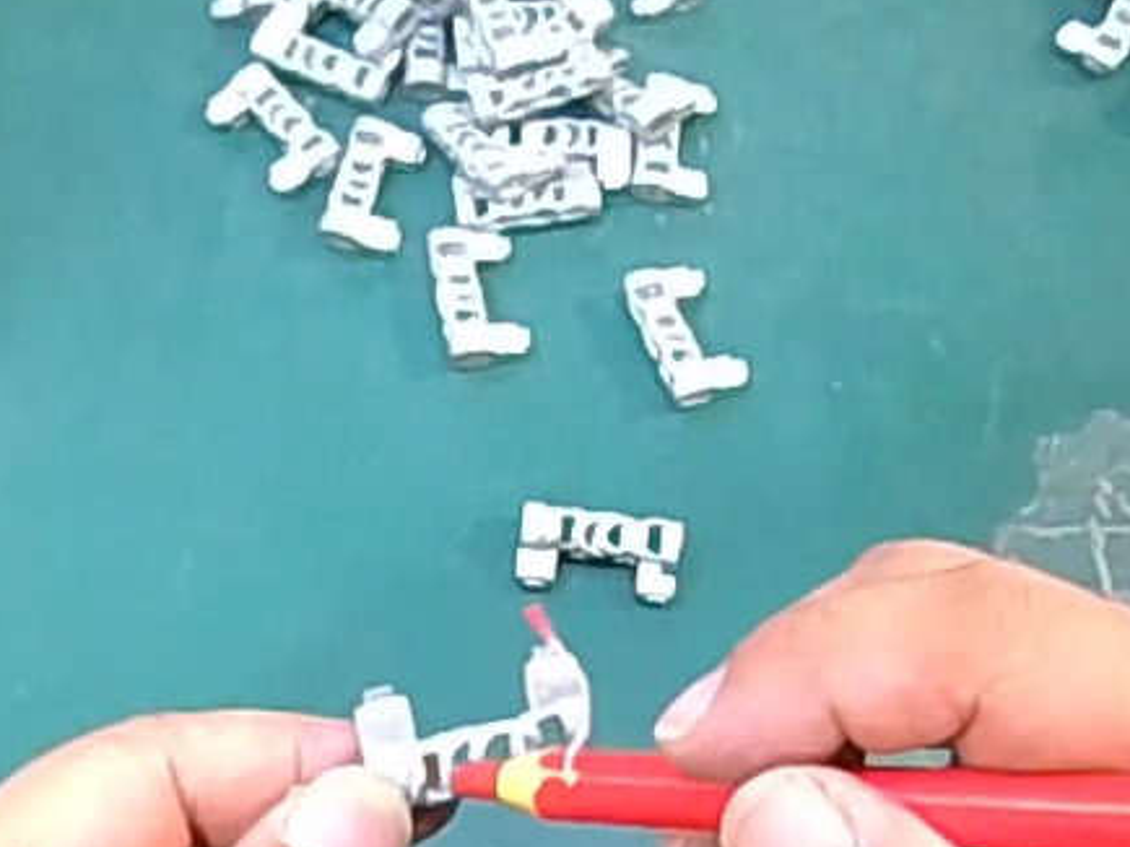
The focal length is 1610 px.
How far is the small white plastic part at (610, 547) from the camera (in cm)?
30.1
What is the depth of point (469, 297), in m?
0.326
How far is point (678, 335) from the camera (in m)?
0.324
